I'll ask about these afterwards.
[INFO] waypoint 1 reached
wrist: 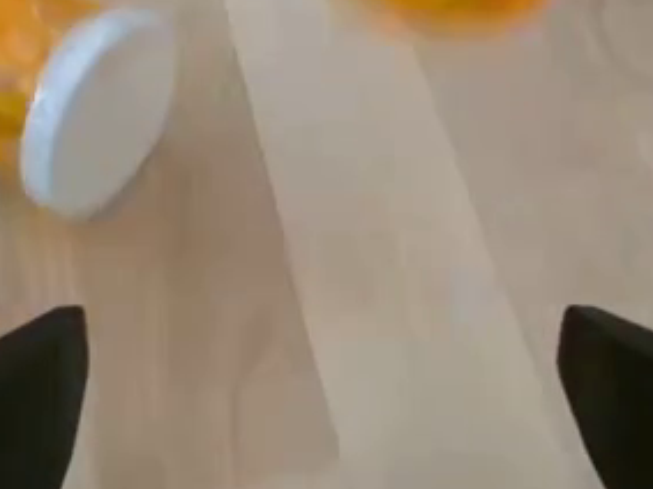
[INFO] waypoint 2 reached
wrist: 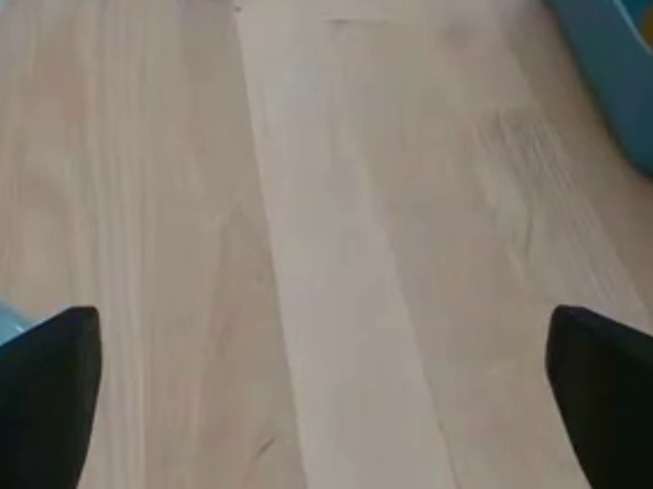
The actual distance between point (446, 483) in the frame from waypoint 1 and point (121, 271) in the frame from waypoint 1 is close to 8 cm.
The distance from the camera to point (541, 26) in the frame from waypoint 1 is 21 cm.
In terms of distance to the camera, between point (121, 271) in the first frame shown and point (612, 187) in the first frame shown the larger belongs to point (612, 187) in the first frame shown.
